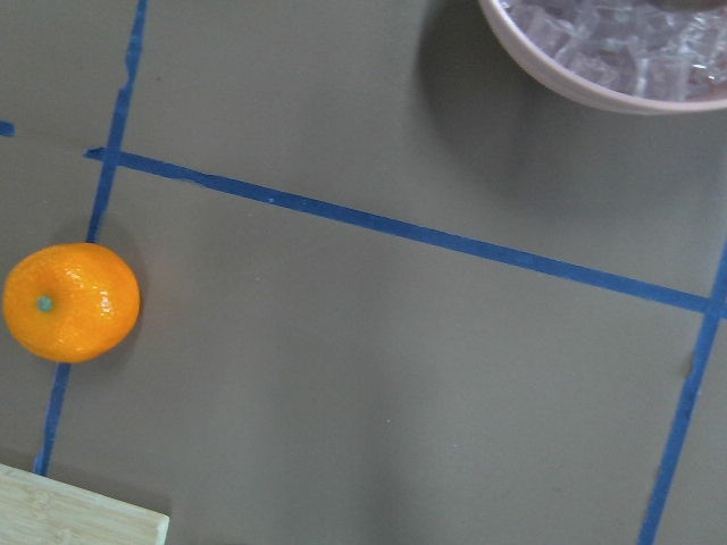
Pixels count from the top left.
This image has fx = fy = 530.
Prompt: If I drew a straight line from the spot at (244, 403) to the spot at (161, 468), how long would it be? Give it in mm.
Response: 75 mm

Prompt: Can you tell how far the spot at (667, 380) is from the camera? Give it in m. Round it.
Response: Around 0.33 m.

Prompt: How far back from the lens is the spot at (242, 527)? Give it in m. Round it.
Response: Around 0.36 m.

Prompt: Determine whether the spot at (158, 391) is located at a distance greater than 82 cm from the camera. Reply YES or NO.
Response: NO

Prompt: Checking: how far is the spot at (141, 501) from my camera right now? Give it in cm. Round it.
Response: It's 36 cm away.

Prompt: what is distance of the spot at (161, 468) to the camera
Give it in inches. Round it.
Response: I'd estimate 14 in.

